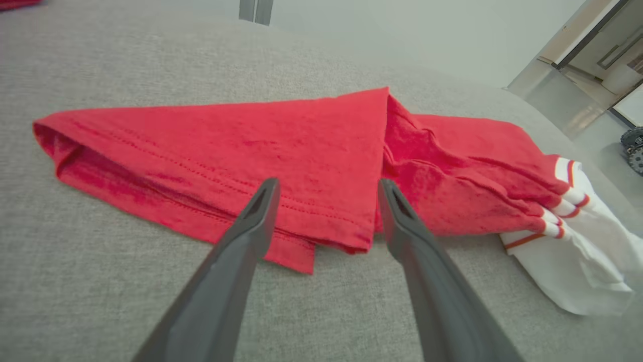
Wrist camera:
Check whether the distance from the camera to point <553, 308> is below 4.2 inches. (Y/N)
N.
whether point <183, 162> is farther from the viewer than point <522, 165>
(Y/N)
N.
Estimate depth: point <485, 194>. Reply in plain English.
The camera is 5.6 inches from point <485, 194>.
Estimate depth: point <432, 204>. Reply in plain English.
It's 5.7 inches away.
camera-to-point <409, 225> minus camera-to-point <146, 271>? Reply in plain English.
About -1.3 inches.
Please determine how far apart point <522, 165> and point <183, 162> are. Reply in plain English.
Looks like 8.3 inches.
